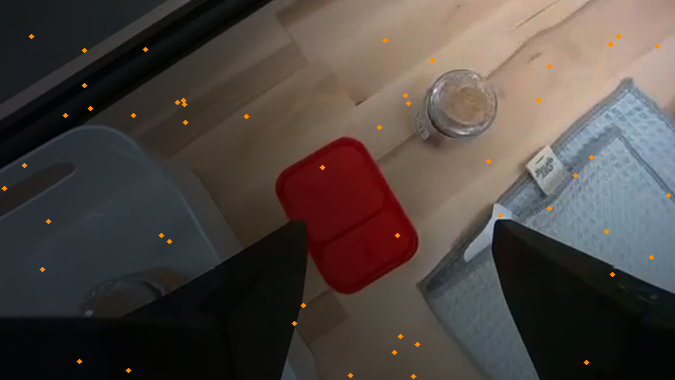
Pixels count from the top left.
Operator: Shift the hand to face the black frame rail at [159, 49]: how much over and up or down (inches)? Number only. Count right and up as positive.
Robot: -5.7, 1.6
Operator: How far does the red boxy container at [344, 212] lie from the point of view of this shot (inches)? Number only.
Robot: 7.1
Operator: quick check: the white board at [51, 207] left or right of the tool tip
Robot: left
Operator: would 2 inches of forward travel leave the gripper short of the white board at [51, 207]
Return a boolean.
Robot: True
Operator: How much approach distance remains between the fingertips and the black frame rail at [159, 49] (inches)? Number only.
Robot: 6.5
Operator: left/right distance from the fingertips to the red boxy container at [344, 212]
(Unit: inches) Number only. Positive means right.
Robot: -0.8
